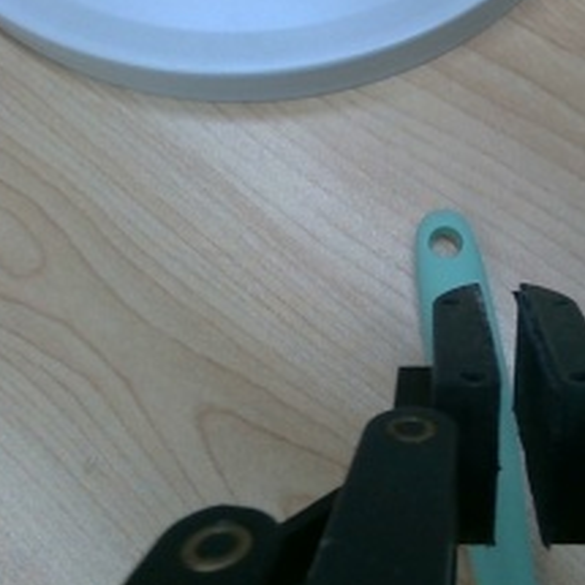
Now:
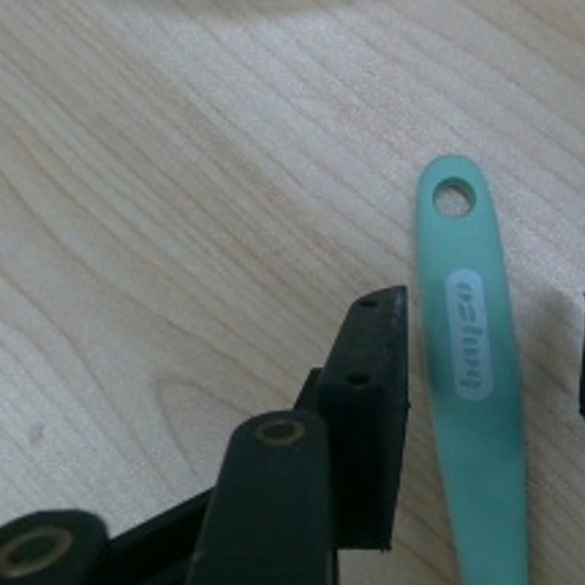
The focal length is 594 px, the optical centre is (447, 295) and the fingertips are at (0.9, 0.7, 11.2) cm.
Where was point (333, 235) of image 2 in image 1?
[348, 281]
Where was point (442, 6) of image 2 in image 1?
[426, 103]
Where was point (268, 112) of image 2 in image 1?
[291, 187]
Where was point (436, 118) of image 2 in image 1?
[427, 185]
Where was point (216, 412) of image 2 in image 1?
[249, 435]
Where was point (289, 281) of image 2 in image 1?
[312, 321]
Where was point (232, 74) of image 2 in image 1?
[262, 160]
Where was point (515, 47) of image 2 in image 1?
[485, 129]
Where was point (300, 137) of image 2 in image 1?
[318, 205]
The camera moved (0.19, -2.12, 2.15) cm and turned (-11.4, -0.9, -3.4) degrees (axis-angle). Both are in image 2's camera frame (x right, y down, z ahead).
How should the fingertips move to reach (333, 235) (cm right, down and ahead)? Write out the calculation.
In image 1: (348, 281)
Lens distortion: small
Corrected for the turn = (348, 281) rotated by (11.4, 0.9, 3.4) degrees = (360, 155)
Disparity in y = 155 - 235 = -80 px
Pixels from centre = 155 - 295 = -140 px
Depth = (focal length · move down - pixels from centre · move ahead) / disparity = (594 · (-2.12) - (-140) · 2.15) / (-80) = (-1259.28 - (-301)) / (-80) = -958.28 / (-80) = 12.0 cm
Right of the camera = (x - centre x) · depth / focal length = (333 - 447) · 12.0 / 594 = -2.3 cm
Down from the camera = (y - centre y) · depth / focal length = (235 - 295) · 12.0 / 594 = -1.2 cm
From the fingertips = (right, down, depth) - fingertips = (-2.3, -1.2, 12.0) - (0.9, 0.7, 11.2) = (-3.2, -1.9, 0.8) cm
Between the fingers? maybe
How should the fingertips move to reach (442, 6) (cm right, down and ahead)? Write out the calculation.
In image 1: (426, 103)
Lens distortion: small
Corrected for the turn = (426, 103) rotated by (11.4, 0.9, 3.4) degrees = (450, -39)
Disparity in y = -39 - 6 = -45 px
Pixels from centre = -39 - 295 = -334 px
Depth = (focal length · move down - pixels from centre · move ahead) / disparity = (594 · (-2.12) - (-334) · 2.15) / (-45) = (-1259.28 - (-718.1)) / (-45) = -541.18 / (-45) = 12.0 cm
Right of the camera = (x - centre x) · depth / focal length = (442 - 447) · 12.0 / 594 = -0.1 cm
Down from the camera = (y - centre y) · depth / focal length = (6 - 295) · 12.0 / 594 = -5.8 cm
From the fingertips = (right, down, depth) - fingertips = (-0.1, -5.8, 12.0) - (0.9, 0.7, 11.2) = (-1.0, -6.5, 0.8) cm
Between the fingers? no
